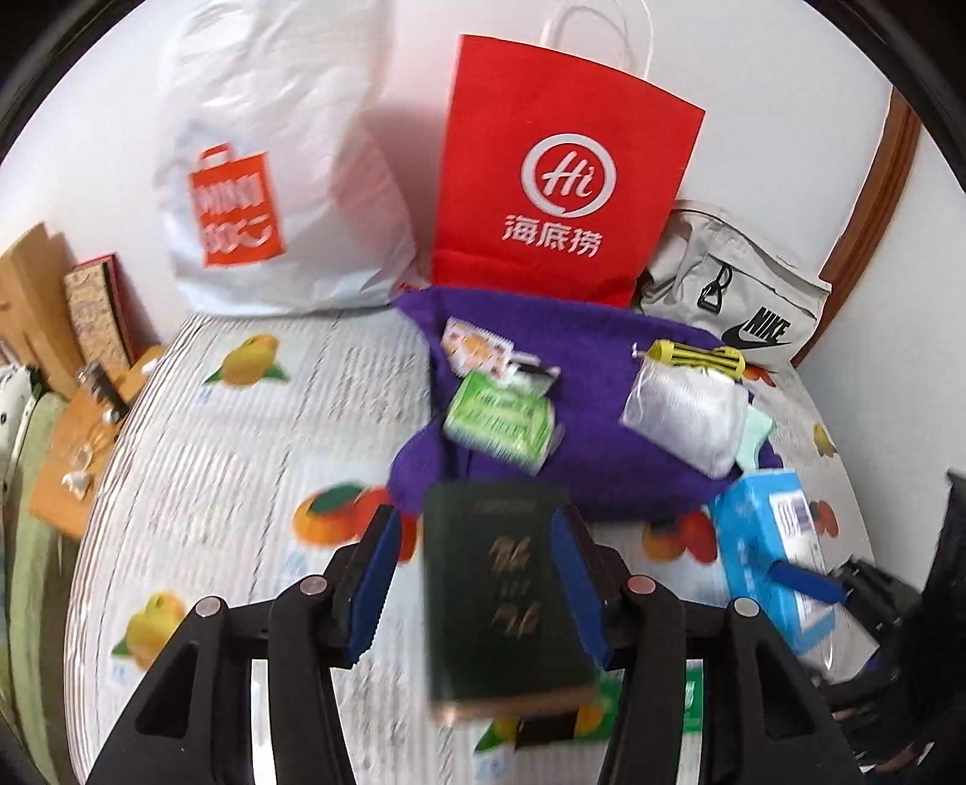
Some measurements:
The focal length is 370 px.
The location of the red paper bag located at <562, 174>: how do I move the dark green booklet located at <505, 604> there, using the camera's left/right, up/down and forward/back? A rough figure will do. Right by 0.06 m, then up by 0.30 m, then forward by 0.12 m.
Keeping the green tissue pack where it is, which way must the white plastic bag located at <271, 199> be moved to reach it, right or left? Right.
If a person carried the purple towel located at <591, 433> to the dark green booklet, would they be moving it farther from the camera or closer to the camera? Closer.
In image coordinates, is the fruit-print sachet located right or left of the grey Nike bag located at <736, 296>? Left.
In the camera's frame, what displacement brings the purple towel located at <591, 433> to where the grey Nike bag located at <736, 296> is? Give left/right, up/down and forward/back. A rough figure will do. Right by 0.22 m, then up by 0.16 m, then forward by 0.05 m.
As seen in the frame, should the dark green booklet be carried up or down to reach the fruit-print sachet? Up.
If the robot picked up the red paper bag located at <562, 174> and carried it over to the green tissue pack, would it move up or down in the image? Down.
